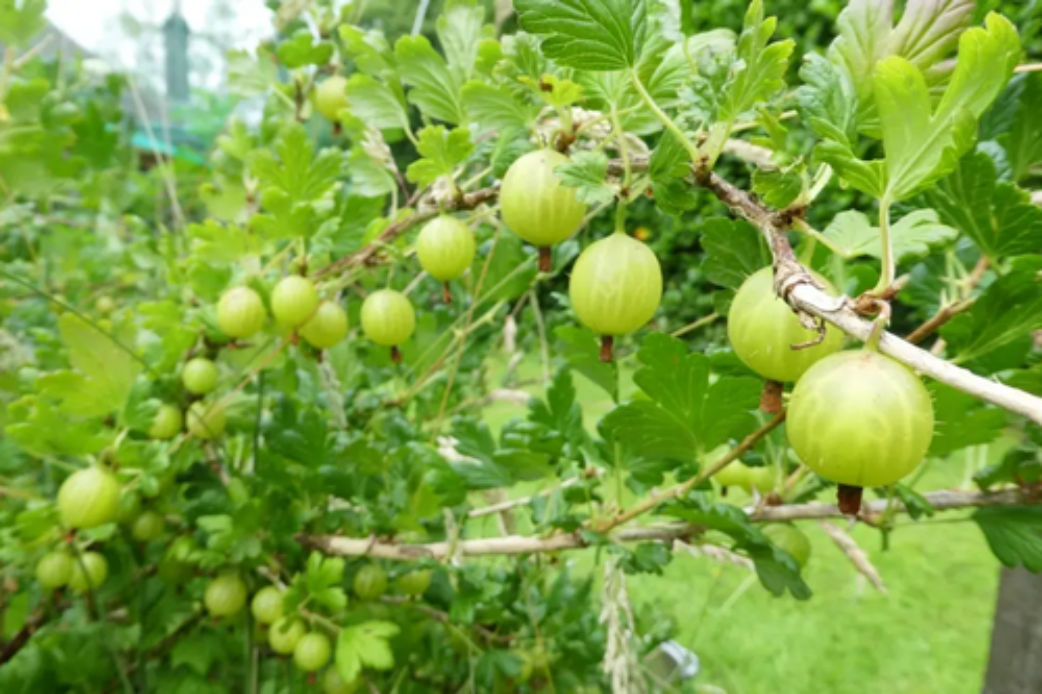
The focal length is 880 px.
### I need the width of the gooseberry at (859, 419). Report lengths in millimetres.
20 millimetres

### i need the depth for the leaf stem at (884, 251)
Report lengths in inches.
5.0 inches

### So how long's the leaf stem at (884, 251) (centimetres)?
1.4 centimetres

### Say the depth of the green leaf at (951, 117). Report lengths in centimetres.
12.5 centimetres

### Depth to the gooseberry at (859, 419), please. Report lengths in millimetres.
126 millimetres

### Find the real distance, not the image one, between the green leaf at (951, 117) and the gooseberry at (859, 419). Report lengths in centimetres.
4.5 centimetres

